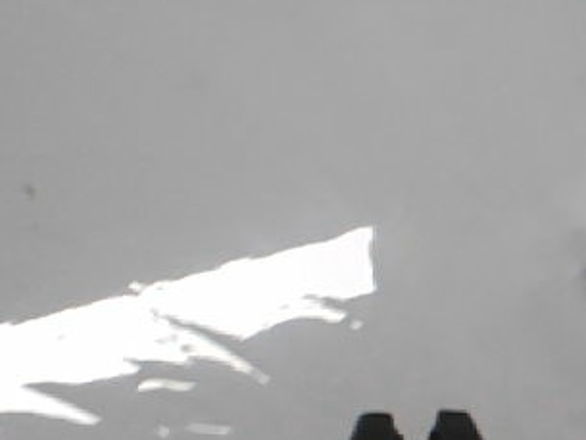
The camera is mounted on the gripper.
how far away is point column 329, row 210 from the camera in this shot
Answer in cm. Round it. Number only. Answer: 29
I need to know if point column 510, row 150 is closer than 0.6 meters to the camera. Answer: yes
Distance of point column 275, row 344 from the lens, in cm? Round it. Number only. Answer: 26
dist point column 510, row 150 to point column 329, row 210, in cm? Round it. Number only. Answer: 8
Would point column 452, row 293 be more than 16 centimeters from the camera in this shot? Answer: yes
